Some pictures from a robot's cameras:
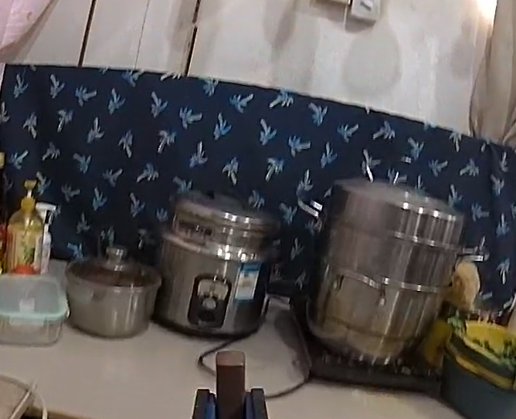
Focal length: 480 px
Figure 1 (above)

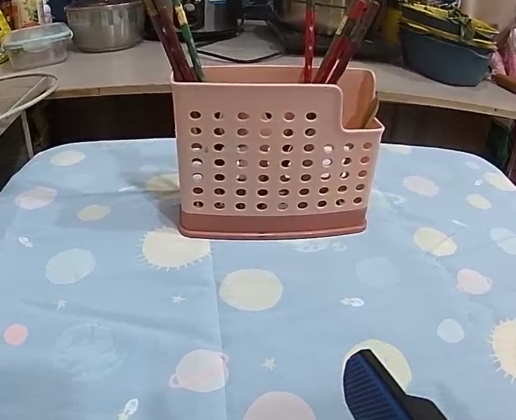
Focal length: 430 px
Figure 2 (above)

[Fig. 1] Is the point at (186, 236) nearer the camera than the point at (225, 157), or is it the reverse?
The point at (186, 236)
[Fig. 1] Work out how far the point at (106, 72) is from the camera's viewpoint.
Approximately 108.7 cm
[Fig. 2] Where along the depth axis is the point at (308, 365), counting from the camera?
Approximately 28.3 cm
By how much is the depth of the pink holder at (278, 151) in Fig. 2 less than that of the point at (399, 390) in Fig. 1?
50.6 cm
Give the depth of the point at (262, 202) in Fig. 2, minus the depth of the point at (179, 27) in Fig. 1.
-80.4 cm
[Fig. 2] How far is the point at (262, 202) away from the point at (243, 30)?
Approximately 86.4 cm
